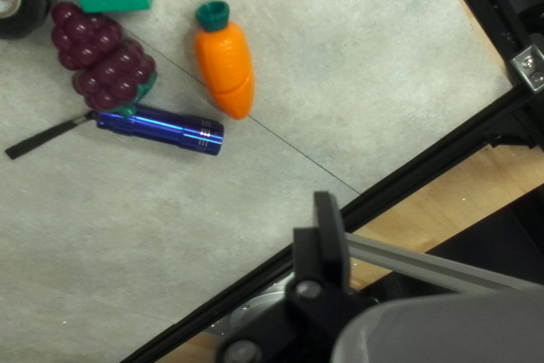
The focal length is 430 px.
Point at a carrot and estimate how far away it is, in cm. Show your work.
Location: (223, 54)
Edge pixels: (208, 2), (241, 118)
Size in pixels = sqrt((241 - 208)^2 + (118 - 2)^2) = 121 px
Physical size: about 7.8 cm
Distance = focal length * physical size / size in pixels = 430 * 7.8 / 121 = 27.7 cm
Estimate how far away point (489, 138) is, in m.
0.362
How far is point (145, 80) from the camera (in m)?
0.264
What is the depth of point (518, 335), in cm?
7.4
